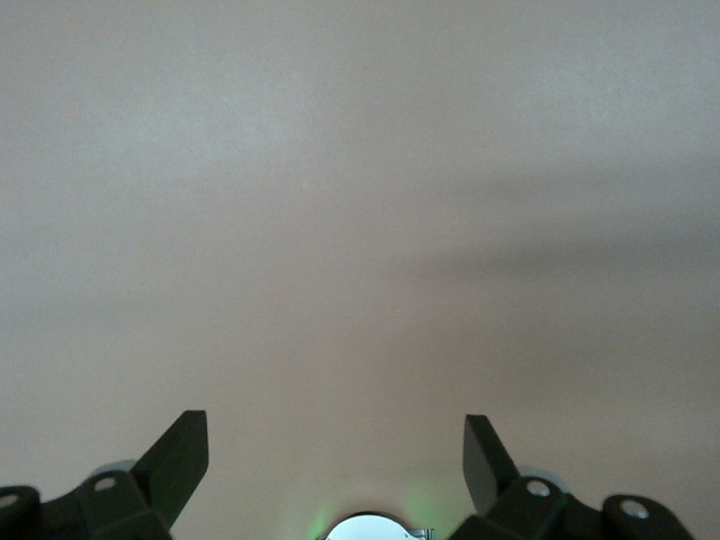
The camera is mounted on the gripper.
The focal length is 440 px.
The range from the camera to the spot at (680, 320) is 598mm.
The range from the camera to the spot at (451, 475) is 672mm.
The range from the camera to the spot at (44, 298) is 601mm.
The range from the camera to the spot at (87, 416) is 652mm.
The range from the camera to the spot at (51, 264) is 588mm.
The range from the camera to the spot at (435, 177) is 551mm.
